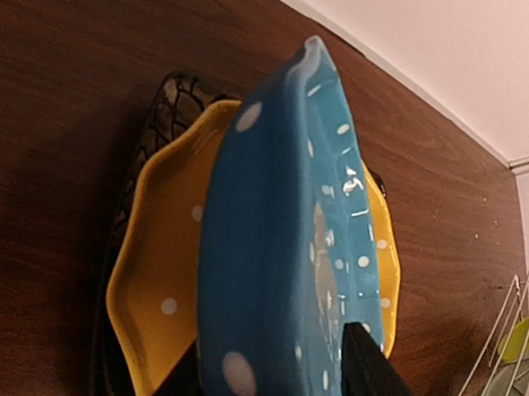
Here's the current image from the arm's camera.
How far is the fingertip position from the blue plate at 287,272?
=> The gap is 4.0 centimetres.
